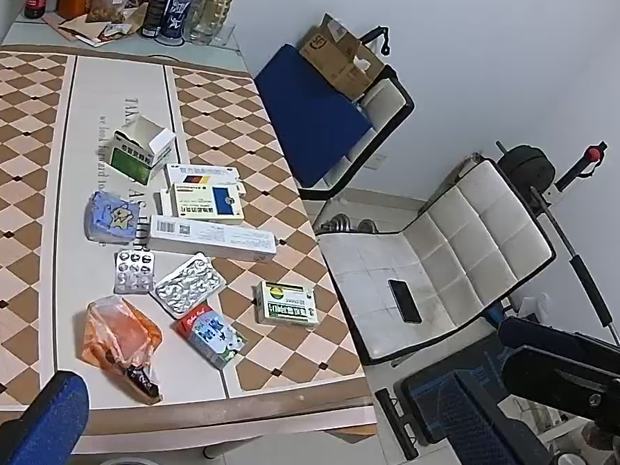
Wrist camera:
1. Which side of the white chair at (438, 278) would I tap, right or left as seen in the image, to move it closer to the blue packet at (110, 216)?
Right.
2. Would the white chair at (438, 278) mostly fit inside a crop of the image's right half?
Yes.
